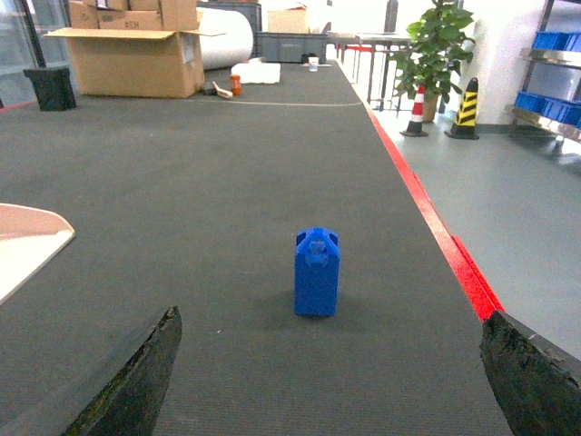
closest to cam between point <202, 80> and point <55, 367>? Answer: point <55, 367>
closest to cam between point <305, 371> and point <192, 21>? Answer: point <305, 371>
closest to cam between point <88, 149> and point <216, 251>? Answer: point <216, 251>
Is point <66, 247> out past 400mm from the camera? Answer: yep
